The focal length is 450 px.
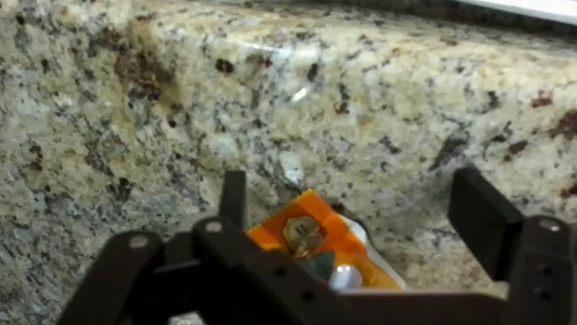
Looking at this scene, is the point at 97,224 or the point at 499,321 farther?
the point at 97,224

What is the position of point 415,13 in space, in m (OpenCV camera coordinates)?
(0.070, -0.083, 0.250)

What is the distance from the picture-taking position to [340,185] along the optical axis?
17.9 cm

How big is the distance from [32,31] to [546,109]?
200mm

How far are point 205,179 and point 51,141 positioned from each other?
84 millimetres

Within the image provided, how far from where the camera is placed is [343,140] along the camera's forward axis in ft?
0.554

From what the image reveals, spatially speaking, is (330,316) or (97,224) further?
(97,224)

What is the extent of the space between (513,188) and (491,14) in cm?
11.8

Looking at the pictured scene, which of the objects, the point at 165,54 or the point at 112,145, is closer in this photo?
the point at 165,54

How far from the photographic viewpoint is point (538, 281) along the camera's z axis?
0.095m

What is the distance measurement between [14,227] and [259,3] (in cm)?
19.3

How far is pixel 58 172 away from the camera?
8.87 inches

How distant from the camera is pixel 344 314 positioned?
0.267 feet

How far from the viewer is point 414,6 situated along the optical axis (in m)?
0.248

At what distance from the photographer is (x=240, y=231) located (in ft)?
0.389

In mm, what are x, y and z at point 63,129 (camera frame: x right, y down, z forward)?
(-108, -16, 210)

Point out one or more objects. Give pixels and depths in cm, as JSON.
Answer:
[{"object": "speckled granite desk", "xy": [169, 131], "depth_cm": 19.1}]

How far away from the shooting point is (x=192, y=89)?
0.583 ft
